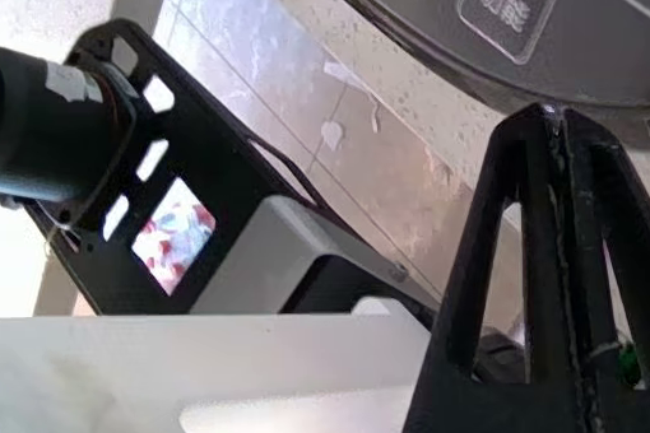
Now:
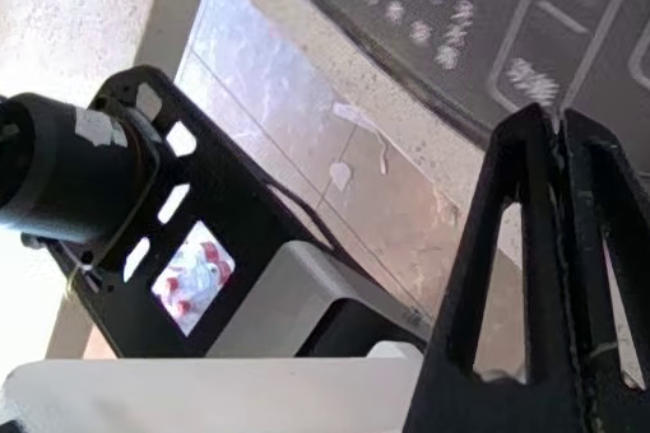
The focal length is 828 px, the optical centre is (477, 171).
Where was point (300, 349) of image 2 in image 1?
[283, 306]
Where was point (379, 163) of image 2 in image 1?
[370, 122]
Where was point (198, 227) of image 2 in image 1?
[177, 183]
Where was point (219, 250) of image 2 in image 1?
[203, 208]
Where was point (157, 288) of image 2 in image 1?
[143, 249]
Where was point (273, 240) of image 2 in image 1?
[253, 195]
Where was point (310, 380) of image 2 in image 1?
[291, 336]
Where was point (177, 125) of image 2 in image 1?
[154, 80]
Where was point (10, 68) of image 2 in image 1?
out of view
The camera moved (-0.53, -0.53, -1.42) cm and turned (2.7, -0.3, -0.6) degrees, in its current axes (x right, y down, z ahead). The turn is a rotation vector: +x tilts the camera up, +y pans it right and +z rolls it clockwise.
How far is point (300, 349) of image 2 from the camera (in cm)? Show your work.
In image 1: (283, 306)
Lens distortion: small
Corrected for the turn = (283, 306) rotated by (-2.7, 0.3, 0.6) degrees = (284, 344)
Disparity in x = 284 - 300 = -16 px
Pixels from centre = 284 - 477 = -193 px
Depth = (focal length * move right - pixels from centre * move ahead) / disparity = (828 * (-0.53) - (-193) * (-1.42)) / (-16) = (-438.84 - 274.06) / (-16) = -712.9 / (-16) = 44.6 cm
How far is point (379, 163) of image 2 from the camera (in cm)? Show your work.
In image 1: (370, 122)
Lens distortion: small
Corrected for the turn = (370, 122) rotated by (-2.7, 0.3, 0.6) degrees = (375, 160)
Disparity in x = 375 - 379 = -4 px, too small to triangulate
Depth by eye ~ 46.9 cm
